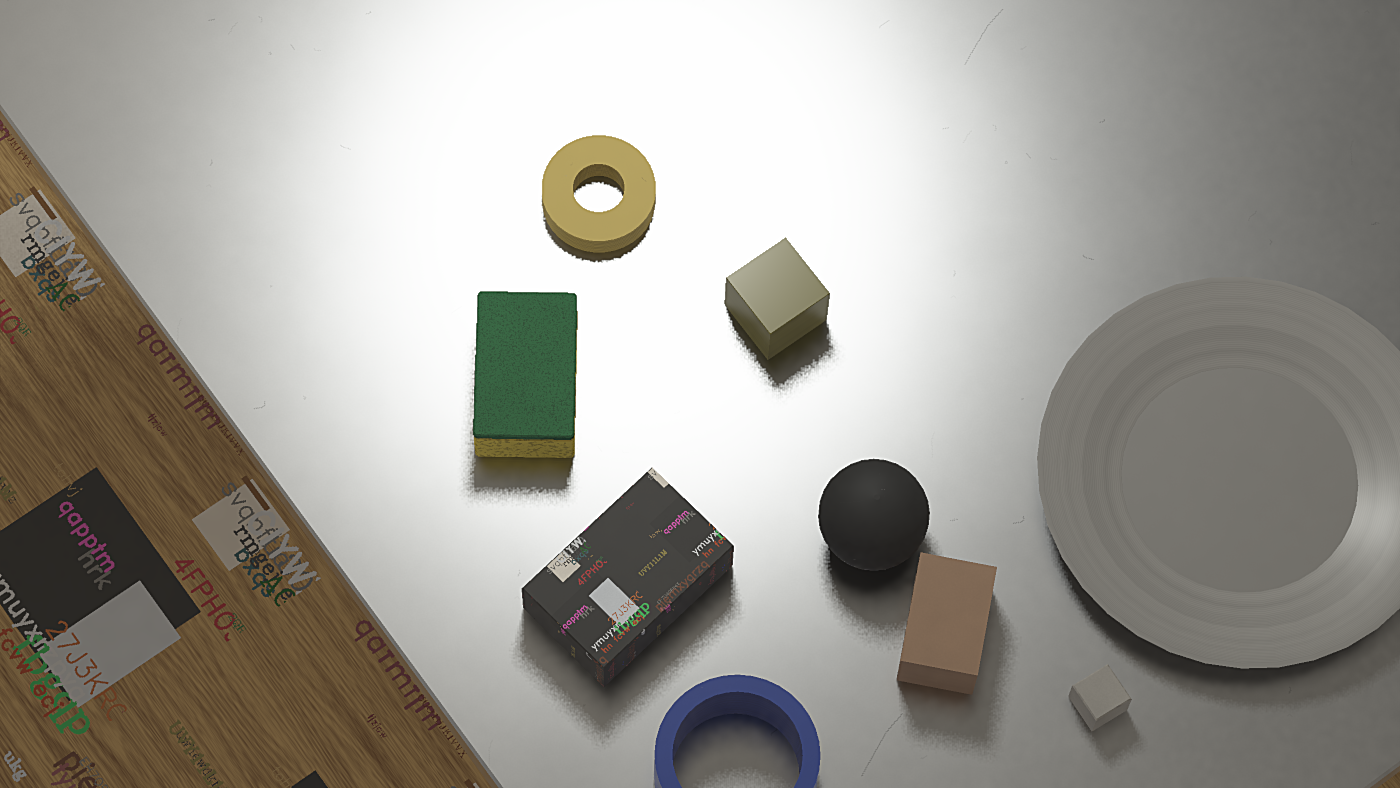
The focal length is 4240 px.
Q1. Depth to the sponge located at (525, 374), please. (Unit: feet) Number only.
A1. 8.4

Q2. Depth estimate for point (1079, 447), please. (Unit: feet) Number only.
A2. 8.4

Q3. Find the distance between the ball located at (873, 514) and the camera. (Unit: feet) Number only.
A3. 8.2

